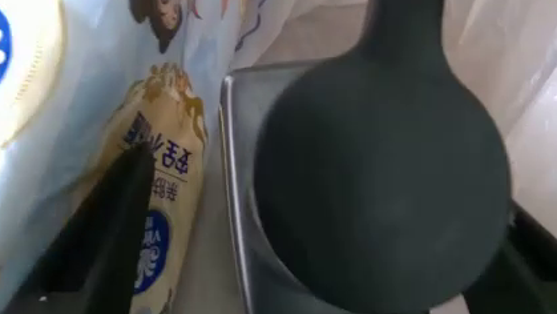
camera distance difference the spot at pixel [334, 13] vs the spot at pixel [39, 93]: 11.6 centimetres.
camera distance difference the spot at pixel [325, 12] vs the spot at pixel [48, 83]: 11.5 centimetres.
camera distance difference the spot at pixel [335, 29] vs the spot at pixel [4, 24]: 11.2 centimetres.
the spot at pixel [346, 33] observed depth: 19.1 centimetres.
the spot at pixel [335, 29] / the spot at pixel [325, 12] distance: 0.9 centimetres.
